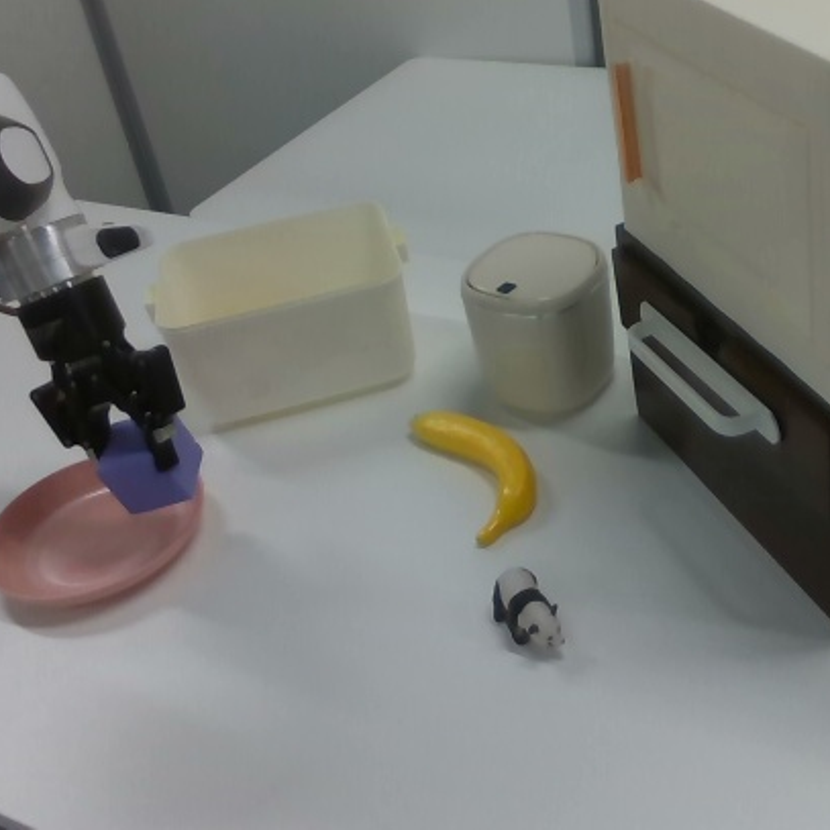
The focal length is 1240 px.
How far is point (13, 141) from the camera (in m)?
0.929
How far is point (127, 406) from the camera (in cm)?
103.7
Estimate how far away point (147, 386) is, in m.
1.028
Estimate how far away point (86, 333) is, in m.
1.017
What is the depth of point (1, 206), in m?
0.911
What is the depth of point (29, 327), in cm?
101.8
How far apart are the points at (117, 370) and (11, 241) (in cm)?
13.2
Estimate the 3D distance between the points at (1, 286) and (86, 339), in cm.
7.9
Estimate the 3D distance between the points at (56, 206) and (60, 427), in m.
0.198
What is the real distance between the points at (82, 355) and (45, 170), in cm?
16.5
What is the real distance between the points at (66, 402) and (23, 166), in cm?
24.4
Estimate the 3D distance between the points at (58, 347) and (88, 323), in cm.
3.1
